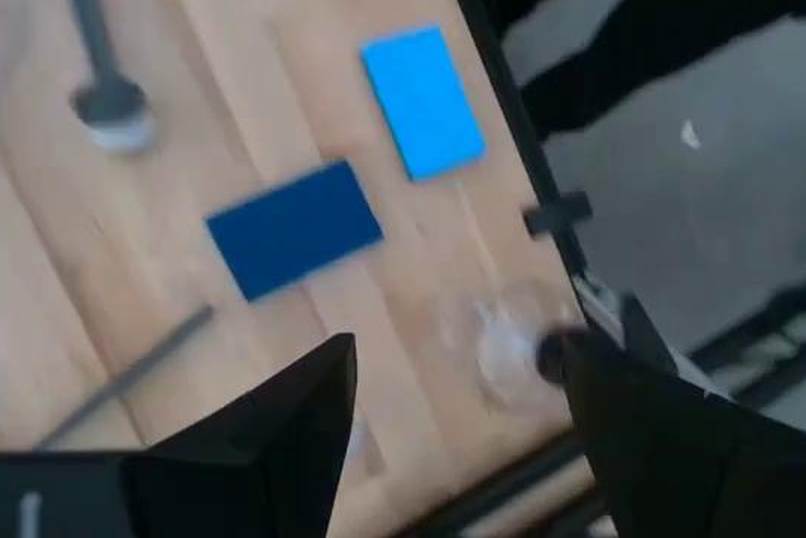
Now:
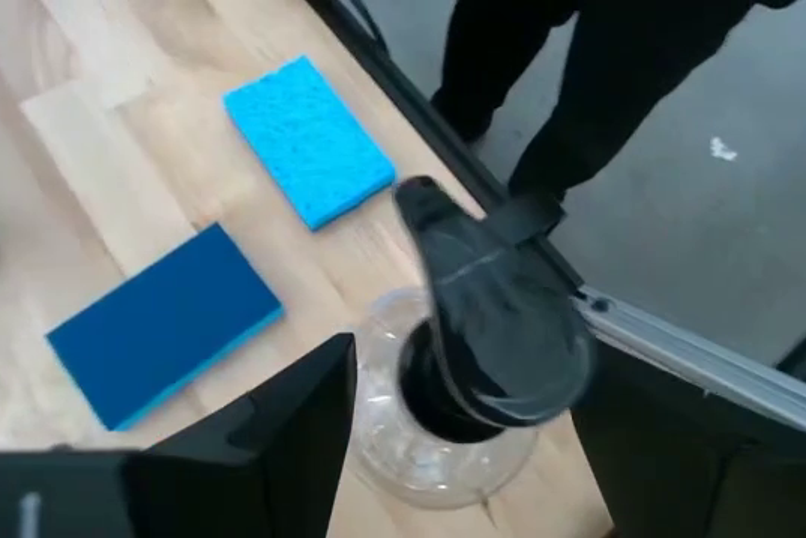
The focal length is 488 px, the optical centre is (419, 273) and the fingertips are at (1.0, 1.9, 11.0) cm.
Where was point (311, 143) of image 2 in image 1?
[426, 108]
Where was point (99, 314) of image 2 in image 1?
[248, 214]
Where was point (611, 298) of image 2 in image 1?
[603, 286]
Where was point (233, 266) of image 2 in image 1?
[351, 200]
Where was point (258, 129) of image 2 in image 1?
[387, 84]
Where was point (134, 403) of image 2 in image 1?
[266, 286]
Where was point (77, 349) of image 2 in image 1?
[229, 237]
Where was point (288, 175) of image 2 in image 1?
[403, 129]
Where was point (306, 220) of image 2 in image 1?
[411, 172]
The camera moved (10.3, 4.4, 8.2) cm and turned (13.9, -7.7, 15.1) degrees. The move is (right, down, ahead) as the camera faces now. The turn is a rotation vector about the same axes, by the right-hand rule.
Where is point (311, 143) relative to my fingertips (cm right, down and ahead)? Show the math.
Match in image 1: (426, 108)
Lens distortion: small
Corrected for the turn = (426, 108) rotated by (-13.9, 7.7, -15.1) degrees = (463, 226)
Parallax in x = 463 − 311 = 152 px
Pixels from centre = 463 − 419 = 44 px
Depth = (focal length × move right − pixels from centre × move ahead) / parallax = (488 × 10.3 − 44 × 8.2) / 152 = (5026.4 − 360.8) / 152 = 4665.6 / 152 = 30.7 cm
Right of the camera = (x − centre x) × depth / focal length = (311 − 419) × 30.7 / 488 = -6.8 cm
Down from the camera = (y − centre y) × depth / focal length = (143 − 273) × 30.7 / 488 = -8.2 cm
Offset = (right, down, depth) − fingertips = (-6.8, -8.2, 30.7) − (1.0, 1.9, 11.0) = (-7.8, -10.1, 19.7) cm
Between the fingers? no
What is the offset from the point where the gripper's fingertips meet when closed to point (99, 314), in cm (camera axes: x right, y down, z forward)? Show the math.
Match in image 1: (248, 214)
Lens distortion: small
Corrected for the turn = (248, 214) rotated by (-13.9, 7.7, -15.1) degrees = (323, 369)
Parallax in x = 323 − 99 = 224 px
Pixels from centre = 323 − 419 = -96 px
Depth = (focal length × move right − pixels from centre × move ahead) / parallax = (488 × 10.3 − (-96) × 8.2) / 224 = (5026.4 − (-787.2)) / 224 = 5813.6 / 224 = 26.0 cm
Right of the camera ≈ -17.3 cm
Down from the camera ≈ 2.2 cm
Offset = (right, down, depth) − fingertips = (-17.3, 2.2, 26.0) − (1.0, 1.9, 11.0) = (-18.3, 0.3, 15.0) cm
Between the fingers? no
